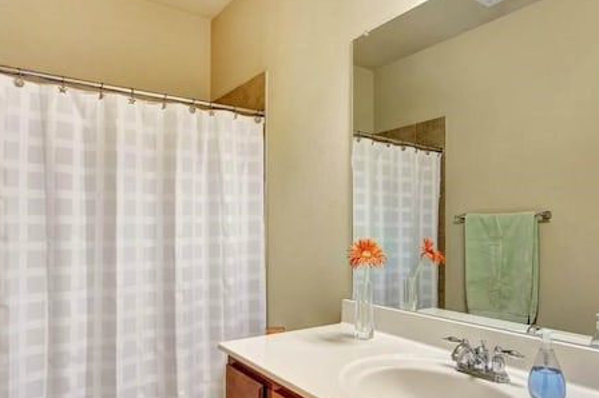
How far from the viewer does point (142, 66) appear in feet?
8.43

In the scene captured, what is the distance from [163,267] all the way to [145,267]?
8 cm

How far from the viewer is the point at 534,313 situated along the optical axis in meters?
1.03

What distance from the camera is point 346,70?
1610 millimetres

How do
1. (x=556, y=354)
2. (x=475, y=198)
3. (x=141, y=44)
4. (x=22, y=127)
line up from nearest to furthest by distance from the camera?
(x=556, y=354)
(x=475, y=198)
(x=22, y=127)
(x=141, y=44)

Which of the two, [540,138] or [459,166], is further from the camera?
[459,166]

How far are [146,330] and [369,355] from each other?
3.65 ft

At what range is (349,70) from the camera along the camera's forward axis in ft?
5.24

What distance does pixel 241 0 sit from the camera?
7.91 ft

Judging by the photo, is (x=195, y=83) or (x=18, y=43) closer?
(x=18, y=43)

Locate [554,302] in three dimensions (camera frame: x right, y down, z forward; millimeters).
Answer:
(663, 269, 990)

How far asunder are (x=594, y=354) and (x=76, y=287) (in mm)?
1770

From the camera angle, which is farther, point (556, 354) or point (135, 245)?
point (135, 245)

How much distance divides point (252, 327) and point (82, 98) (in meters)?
1.26

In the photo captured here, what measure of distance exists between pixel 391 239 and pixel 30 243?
136cm

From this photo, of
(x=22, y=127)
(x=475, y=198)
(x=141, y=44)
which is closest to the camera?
(x=475, y=198)

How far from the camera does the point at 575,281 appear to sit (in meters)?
0.96

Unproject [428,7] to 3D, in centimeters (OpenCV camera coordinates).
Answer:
(42, -61, 132)

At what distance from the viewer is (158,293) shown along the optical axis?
6.13 ft

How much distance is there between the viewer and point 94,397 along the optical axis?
1.73m

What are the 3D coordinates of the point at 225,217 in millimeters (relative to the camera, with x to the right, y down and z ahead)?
(-348, 91, 2016)

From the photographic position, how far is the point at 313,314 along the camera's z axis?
5.66 feet

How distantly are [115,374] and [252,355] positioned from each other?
35.2 inches
